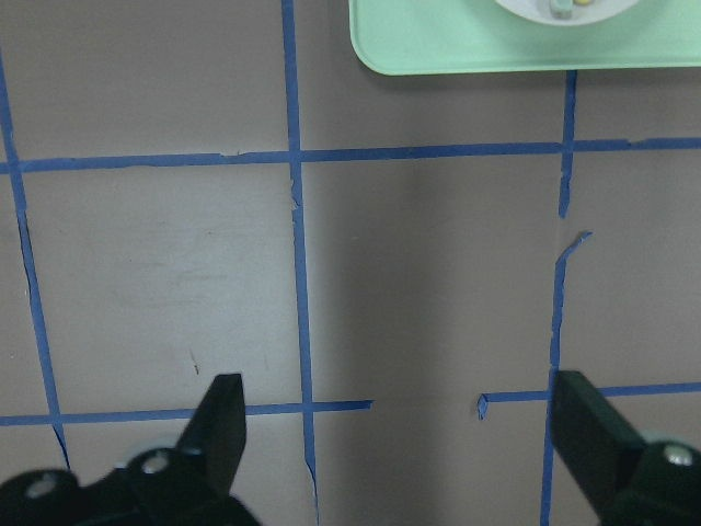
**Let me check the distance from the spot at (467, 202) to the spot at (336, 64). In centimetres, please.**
Approximately 16.1 cm

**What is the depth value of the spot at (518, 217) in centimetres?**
Approximately 45.7 cm

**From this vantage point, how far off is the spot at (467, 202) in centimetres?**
Approximately 45.2 cm

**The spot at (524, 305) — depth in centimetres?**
Approximately 47.6 cm

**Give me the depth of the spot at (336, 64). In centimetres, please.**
Approximately 42.2 cm

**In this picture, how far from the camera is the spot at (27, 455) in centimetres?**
Approximately 48.9 cm

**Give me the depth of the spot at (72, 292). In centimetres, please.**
Approximately 45.4 cm

